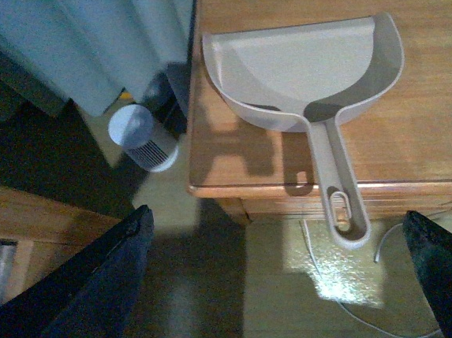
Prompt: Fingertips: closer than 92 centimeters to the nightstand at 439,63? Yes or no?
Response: Yes.

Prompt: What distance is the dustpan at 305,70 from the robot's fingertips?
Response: 32.7 centimeters.

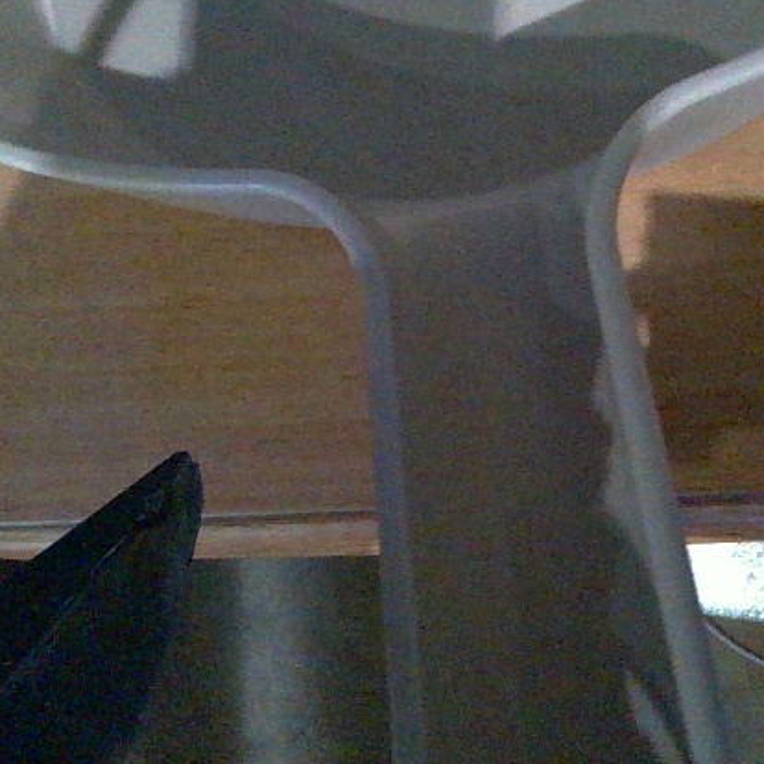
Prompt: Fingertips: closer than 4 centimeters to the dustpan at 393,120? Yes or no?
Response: No.

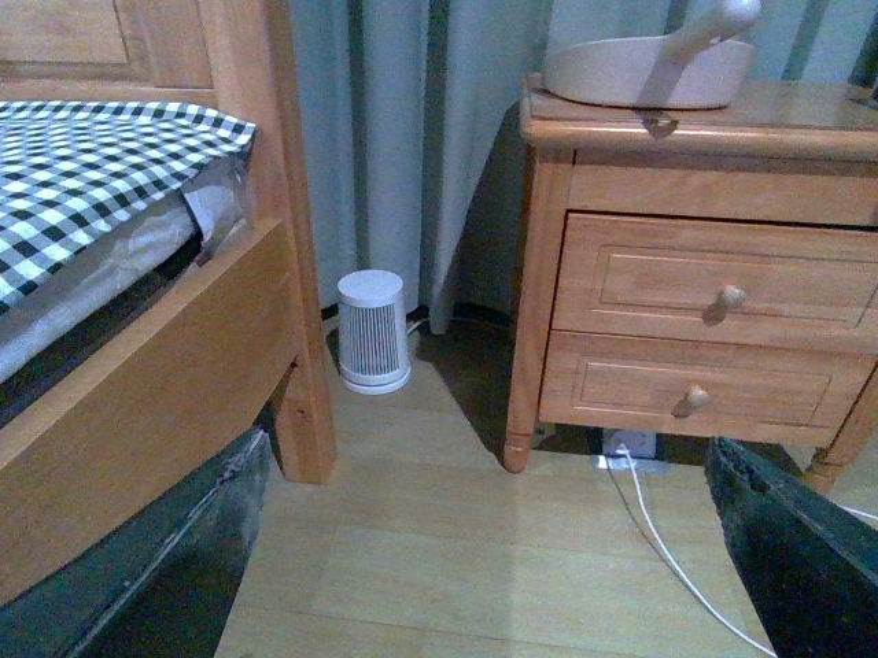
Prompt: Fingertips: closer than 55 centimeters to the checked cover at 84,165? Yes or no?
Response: Yes.

